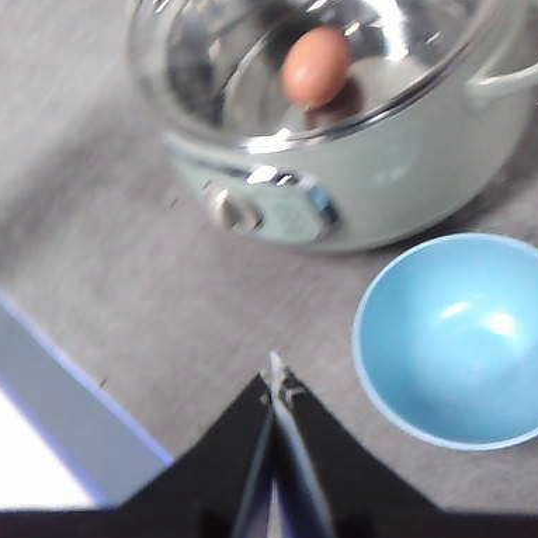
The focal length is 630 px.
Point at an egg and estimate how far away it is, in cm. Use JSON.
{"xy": [316, 66], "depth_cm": 41.7}
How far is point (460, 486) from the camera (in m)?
0.350
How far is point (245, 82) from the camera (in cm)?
46.4
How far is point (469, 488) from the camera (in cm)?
34.8
